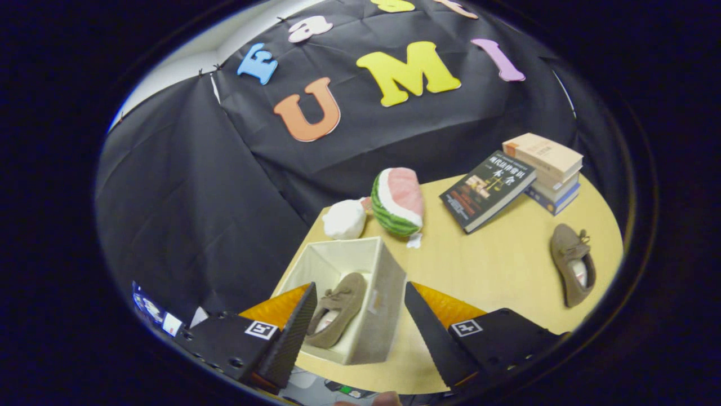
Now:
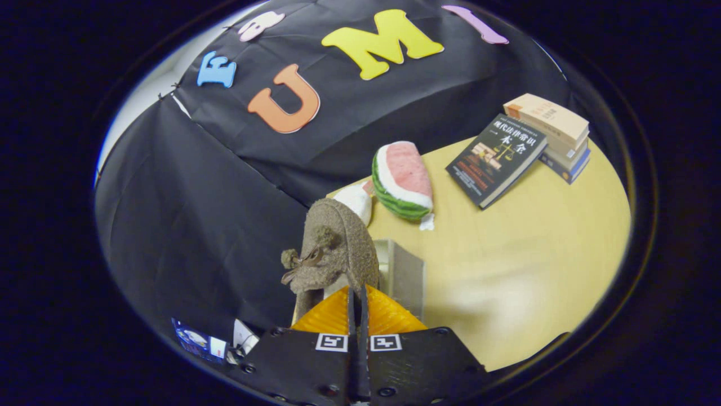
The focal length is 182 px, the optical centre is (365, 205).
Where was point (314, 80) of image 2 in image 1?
[340, 97]
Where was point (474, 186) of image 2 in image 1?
[462, 211]
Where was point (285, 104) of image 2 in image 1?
[309, 113]
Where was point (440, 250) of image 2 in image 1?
[421, 266]
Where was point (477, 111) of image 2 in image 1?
[478, 149]
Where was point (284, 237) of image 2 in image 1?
[271, 240]
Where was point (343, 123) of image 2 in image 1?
[355, 142]
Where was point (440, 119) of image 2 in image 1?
[443, 153]
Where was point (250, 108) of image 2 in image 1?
[276, 109]
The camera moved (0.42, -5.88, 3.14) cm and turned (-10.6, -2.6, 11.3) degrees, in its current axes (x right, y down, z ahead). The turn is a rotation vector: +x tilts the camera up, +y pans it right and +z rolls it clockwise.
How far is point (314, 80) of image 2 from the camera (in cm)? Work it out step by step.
Match in image 1: (340, 97)
Lens distortion: too large to triangulate
Estimated depth ≈ 52.7 cm
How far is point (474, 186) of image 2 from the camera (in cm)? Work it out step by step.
Match in image 1: (462, 211)
Lens distortion: too large to triangulate
Estimated depth ≈ 38.5 cm
